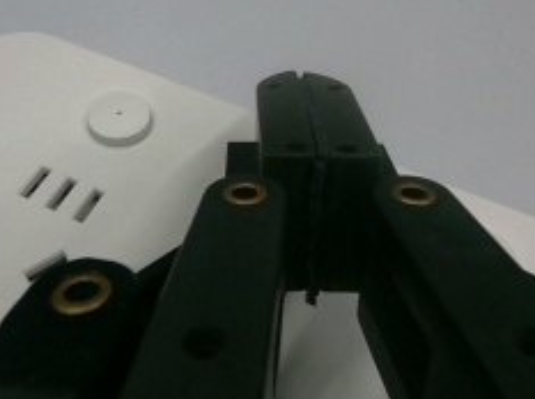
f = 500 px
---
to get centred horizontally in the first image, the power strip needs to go right.
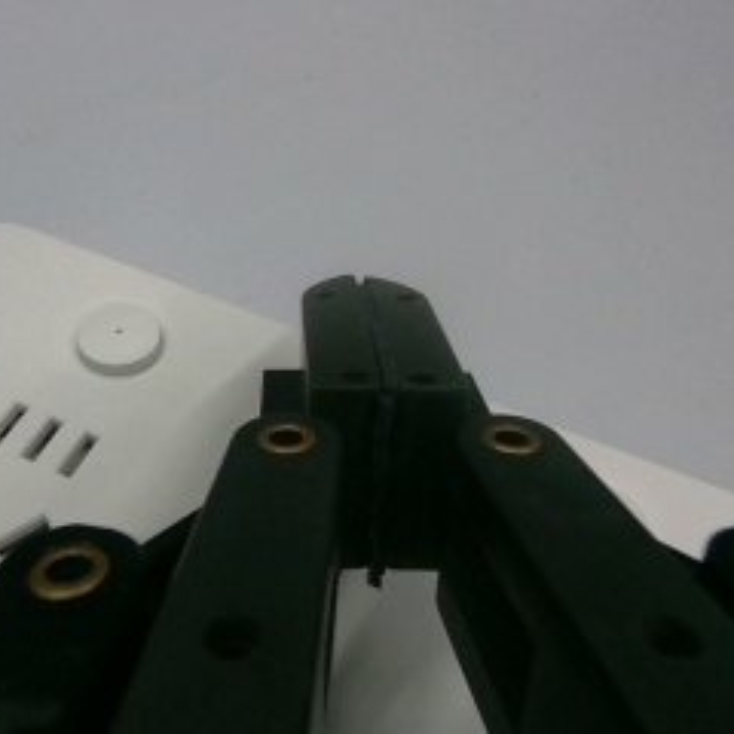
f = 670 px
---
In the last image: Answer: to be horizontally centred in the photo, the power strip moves right.
